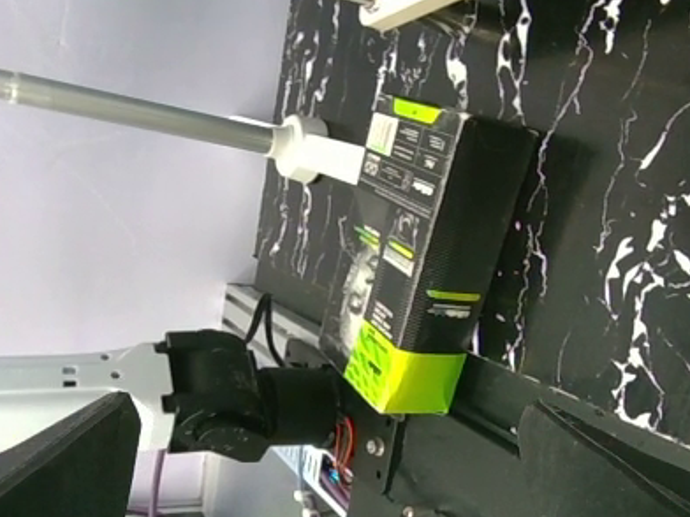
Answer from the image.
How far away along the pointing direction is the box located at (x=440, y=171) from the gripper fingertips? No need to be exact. Approx. 0.23 meters
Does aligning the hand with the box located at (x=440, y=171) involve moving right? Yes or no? Yes
